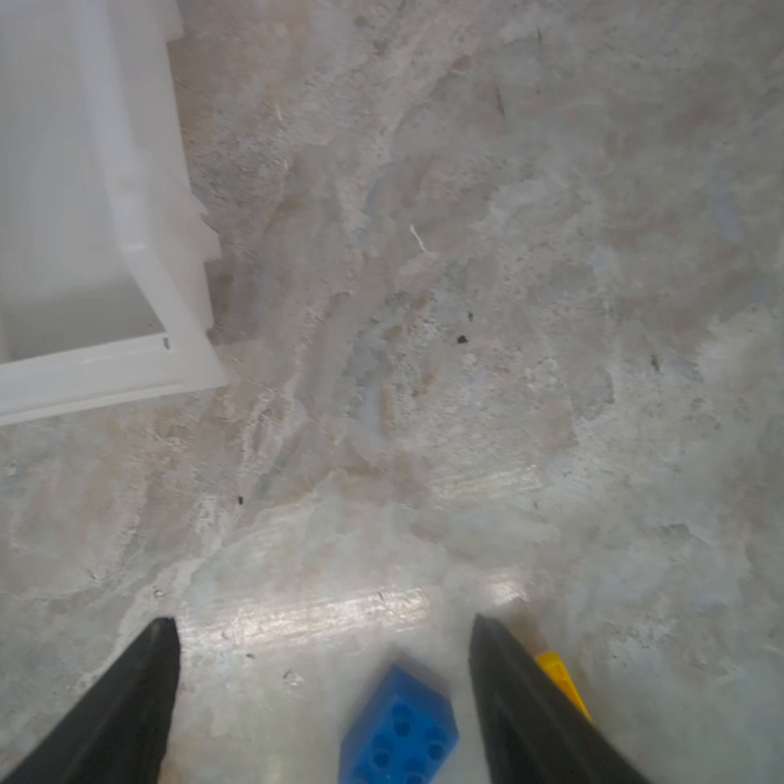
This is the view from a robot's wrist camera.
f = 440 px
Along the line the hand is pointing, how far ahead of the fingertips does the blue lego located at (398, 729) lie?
4.4cm
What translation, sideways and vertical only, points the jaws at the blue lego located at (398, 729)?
3.2cm to the right, 11.6cm down
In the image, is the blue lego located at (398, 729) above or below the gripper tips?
below
